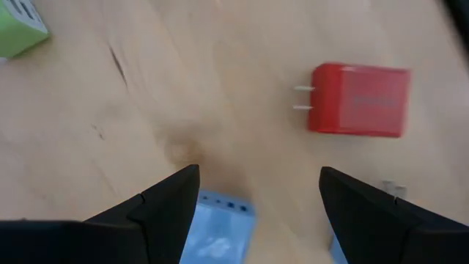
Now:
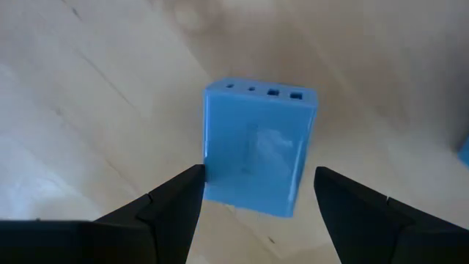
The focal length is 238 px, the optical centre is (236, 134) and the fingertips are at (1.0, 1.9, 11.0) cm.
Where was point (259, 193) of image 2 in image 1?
out of view
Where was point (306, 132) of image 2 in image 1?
[247, 238]
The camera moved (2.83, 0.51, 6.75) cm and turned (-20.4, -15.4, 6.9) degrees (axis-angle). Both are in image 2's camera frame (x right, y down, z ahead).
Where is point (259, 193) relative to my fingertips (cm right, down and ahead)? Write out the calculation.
Same point in image 1: out of view, so can't triangulate
Depth ≈ 10.4 cm
Right of the camera = (x − centre x) × depth ÷ focal length = (259 − 236) × 10.4 ÷ 238 = 1.0 cm
Down from the camera = (y − centre y) × depth ÷ focal length = (193 − 134) × 10.4 ÷ 238 = 2.6 cm
Offset = (right, down, depth) − fingertips = (1.0, 2.6, 10.4) − (1.0, 1.9, 11.0) = (0.0, 0.7, -0.6) cm
Is that point where the fingertips would close? yes
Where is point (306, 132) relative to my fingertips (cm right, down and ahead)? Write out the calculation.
Same point in image 1: (247, 238)
Lens distortion: small
Corrected for the turn = (247, 238) rotated by (20.4, 15.4, -6.9) degrees = (318, 144)
Shift in x = 318 − 306 = 12 px
Pixels from centre = 318 − 236 = 82 px
Depth = (focal length × move right − pixels from centre × move ahead) ÷ shift = (238 × 2.83 − 82 × 6.75) ÷ 12 = (673.54 − 553.5) ÷ 12 = 120.04 ÷ 12 = 10.0 cm
Right of the camera = (x − centre x) × depth ÷ focal length = (306 − 236) × 10.0 ÷ 238 = 2.9 cm
Down from the camera = (y − centre y) × depth ÷ focal length = (132 − 134) × 10.0 ÷ 238 = -0.1 cm
Offset = (right, down, depth) − fingertips = (2.9, -0.1, 10.0) − (1.0, 1.9, 11.0) = (1.9, -2.0, -1.0) cm
Is that point where the fingertips would close? no
